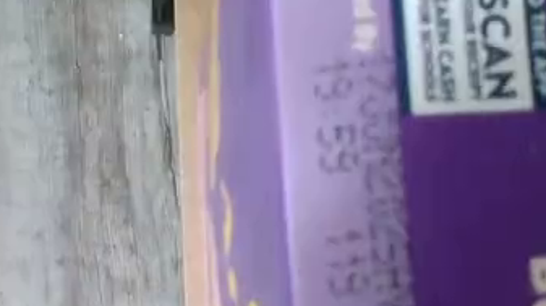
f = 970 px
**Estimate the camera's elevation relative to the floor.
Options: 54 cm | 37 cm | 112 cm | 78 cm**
37 cm

